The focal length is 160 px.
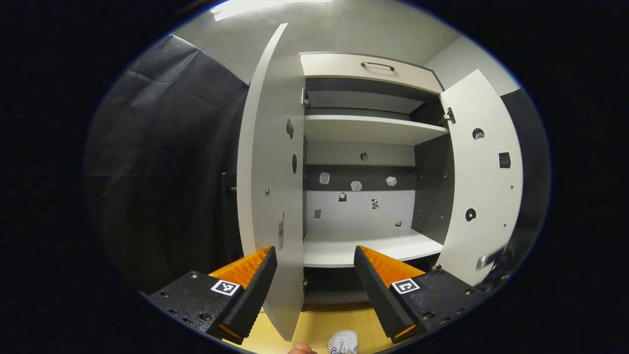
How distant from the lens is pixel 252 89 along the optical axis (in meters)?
0.121

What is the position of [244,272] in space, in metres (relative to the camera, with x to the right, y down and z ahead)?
(-0.052, 0.079, 0.089)

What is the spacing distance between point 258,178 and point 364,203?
52.6 cm

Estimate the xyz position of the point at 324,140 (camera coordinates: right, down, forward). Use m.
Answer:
(0.039, -0.164, 0.571)

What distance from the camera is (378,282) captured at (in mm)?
73

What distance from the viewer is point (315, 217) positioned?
606 mm

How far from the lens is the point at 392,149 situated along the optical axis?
56.1cm

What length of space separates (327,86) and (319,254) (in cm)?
60.4

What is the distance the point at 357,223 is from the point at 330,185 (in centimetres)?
20.7

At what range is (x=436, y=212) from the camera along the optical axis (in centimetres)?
40.7

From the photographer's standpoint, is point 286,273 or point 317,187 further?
point 317,187

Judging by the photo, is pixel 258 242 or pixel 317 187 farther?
pixel 317 187

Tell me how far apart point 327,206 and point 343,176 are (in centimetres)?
14.6

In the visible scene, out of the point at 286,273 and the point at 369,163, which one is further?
the point at 369,163

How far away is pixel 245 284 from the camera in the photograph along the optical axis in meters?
0.074

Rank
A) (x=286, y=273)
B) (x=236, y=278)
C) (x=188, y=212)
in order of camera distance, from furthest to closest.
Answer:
(x=188, y=212) → (x=286, y=273) → (x=236, y=278)

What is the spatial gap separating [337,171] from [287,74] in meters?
0.440

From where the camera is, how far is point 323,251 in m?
0.438

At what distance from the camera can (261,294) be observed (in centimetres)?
7.8

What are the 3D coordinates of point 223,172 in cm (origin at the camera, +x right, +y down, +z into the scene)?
(-42.8, -3.6, 65.2)

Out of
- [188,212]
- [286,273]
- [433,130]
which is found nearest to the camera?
[286,273]

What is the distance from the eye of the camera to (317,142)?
58.5cm

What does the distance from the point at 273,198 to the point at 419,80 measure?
633 millimetres
